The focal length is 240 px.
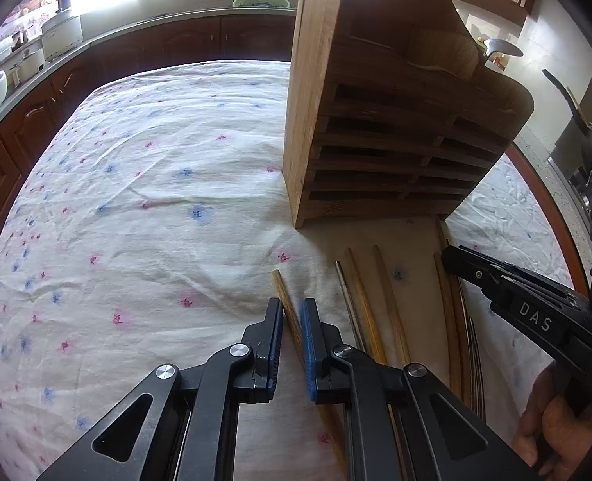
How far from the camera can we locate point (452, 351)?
0.12m

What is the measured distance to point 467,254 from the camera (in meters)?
0.14

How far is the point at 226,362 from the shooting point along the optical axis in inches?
2.63

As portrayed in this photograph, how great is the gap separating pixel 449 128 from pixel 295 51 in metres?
0.09

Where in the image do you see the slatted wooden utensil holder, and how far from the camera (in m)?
[379, 143], 0.105 m

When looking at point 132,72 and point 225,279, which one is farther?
point 132,72

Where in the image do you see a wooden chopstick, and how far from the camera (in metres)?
[281, 286], 0.132 metres

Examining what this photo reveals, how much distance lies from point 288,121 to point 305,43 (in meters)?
0.06

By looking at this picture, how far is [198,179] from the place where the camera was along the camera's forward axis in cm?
16.3

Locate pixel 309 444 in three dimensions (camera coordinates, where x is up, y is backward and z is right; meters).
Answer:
(-0.102, -0.089, 0.008)

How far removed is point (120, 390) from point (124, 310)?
0.152ft

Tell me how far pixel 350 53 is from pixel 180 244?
5.22 inches

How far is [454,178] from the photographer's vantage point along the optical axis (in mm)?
136

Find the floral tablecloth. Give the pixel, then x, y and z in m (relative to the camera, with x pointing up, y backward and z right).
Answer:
(143, 183), at (0.044, -0.155, -0.116)

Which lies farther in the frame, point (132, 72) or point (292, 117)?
point (132, 72)

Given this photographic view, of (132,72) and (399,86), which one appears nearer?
(399,86)

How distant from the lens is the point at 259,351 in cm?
7.7

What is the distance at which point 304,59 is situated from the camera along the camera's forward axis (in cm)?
9.3

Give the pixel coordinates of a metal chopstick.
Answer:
[349, 301]

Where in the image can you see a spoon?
(499, 47)

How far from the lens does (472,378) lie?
113mm

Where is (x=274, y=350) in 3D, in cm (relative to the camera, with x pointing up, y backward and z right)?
(-3.9, -7.8, -0.8)
